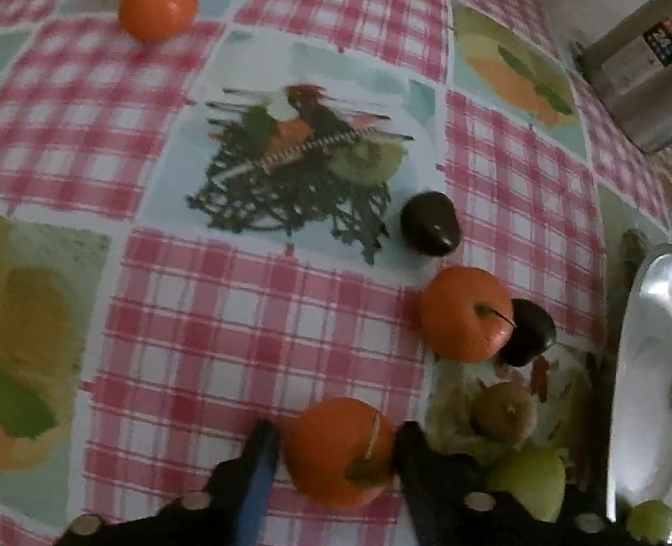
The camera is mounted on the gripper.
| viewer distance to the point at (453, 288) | 12.6 cm. |
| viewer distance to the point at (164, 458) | 10.7 cm. |
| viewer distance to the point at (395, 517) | 12.2 cm. |
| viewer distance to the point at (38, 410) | 9.7 cm. |
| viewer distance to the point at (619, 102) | 24.1 cm. |
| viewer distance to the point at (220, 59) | 15.5 cm. |
